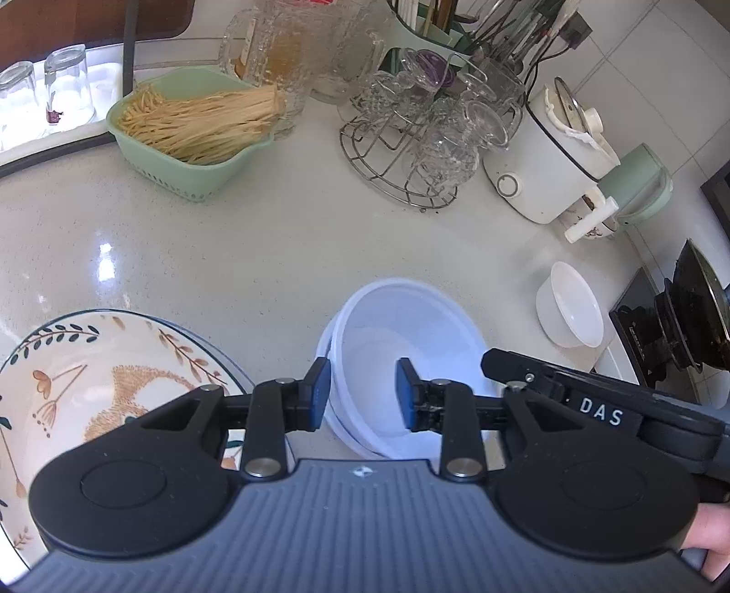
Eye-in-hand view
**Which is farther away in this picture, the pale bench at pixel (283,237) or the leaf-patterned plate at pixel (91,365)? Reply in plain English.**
The pale bench is farther.

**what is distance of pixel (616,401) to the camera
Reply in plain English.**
9.8 cm from the camera.

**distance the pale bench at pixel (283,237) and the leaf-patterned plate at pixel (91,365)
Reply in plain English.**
approx 18.6 cm

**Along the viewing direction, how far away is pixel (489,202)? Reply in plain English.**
Depth: 46.8 cm.

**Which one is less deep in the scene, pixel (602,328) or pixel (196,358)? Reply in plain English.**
Pixel (196,358) is nearer the lens.

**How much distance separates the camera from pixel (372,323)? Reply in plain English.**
It's about 21.3 cm away.

